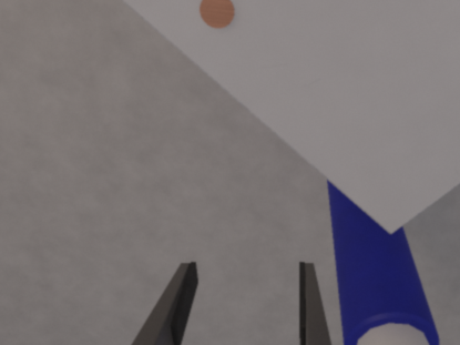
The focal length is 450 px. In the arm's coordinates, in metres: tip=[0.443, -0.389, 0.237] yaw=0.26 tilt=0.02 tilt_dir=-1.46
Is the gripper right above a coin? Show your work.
Coin: pixel (216, 10)
Going straight down, the gripper lands at: (275, 82)
Gap right in the image ~ -0.038 m
Gap up in the image ~ 0.052 m
Image right, in the arm's axes = (cos(yaw), sin(yaw)) = (cos(0.26), sin(0.26)) = (0.966, 0.257)
Image up, in the arm's axes = (-sin(yaw), cos(yaw)) = (-0.257, 0.966)
Move = gap right * image right + gap up * image up = -0.038 * (0.966, 0.257) + 0.052 * (-0.257, 0.966) = (-0.050, 0.040) m
New position = tip + move = (0.443, -0.389) + (-0.050, 0.040) = (0.393, -0.349) m
Distance to move = sqrt((-0.050)**2 + 0.040**2) = 0.064 m
Lined up (within 0.02 m)? 0.064 >= 0.02, so no
